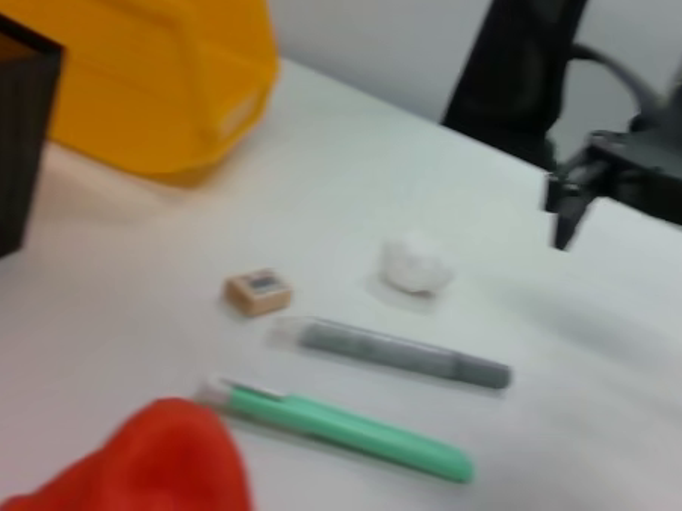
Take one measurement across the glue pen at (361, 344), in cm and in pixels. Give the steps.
Real span ≈ 12.7 cm
Edge pixels: (275, 328), (512, 374)
Span in the image = √((512 - 275)² + (374 - 328)²) = 241 px
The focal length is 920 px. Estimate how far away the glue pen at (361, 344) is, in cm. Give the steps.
Distance = focal length · real span / span in the image = 920 · 12.7 / 241 = 48.5 cm
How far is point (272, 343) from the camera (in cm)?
45.4
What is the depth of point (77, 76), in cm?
54.1
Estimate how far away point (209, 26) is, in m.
0.643
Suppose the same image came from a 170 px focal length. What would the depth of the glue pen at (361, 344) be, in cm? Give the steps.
Distance = focal length · real span / span in the image = 170 · 12.7 / 241 = 9.0 cm
